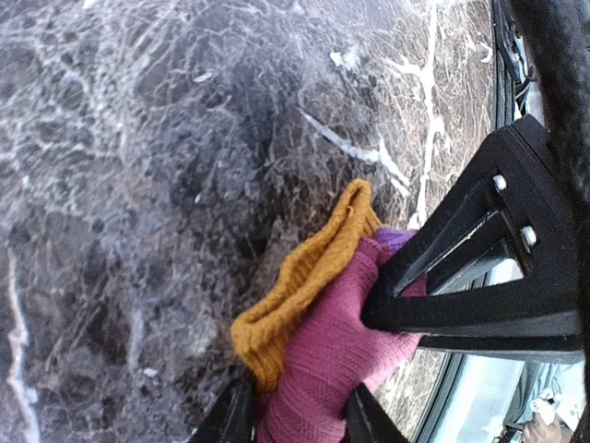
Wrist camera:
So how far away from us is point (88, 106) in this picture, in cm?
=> 6.4
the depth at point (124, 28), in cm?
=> 6.6
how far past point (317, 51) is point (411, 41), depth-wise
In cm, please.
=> 4.1
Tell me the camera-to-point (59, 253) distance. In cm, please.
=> 6.2
